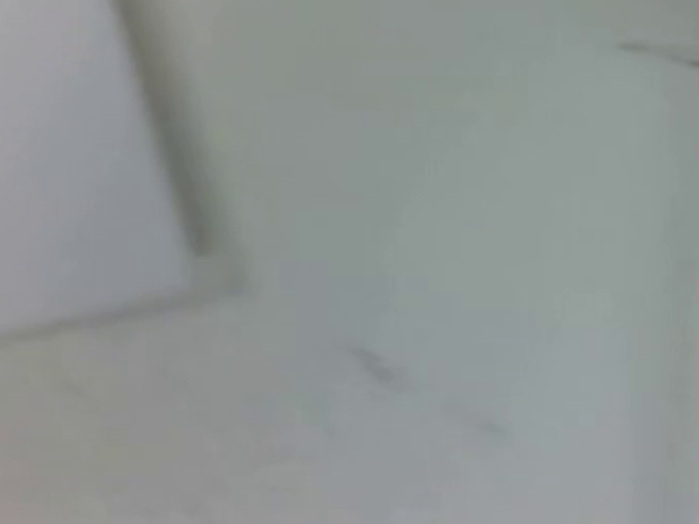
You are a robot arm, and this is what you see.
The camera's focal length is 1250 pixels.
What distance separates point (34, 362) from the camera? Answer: 0.227 meters
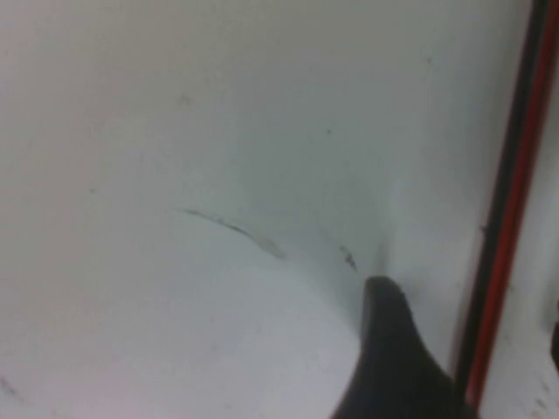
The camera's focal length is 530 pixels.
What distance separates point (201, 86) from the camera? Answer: 0.119 meters
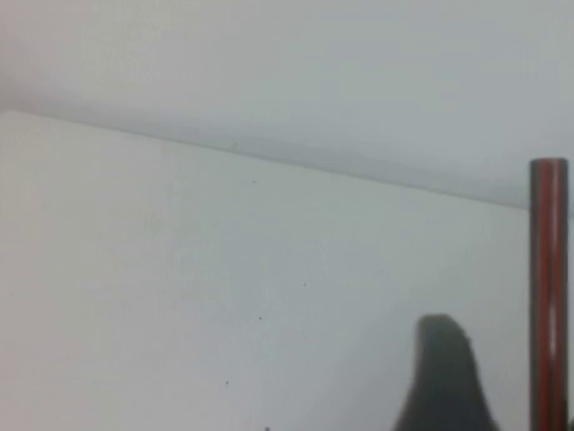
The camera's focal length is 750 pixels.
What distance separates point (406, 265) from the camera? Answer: 0.480 meters
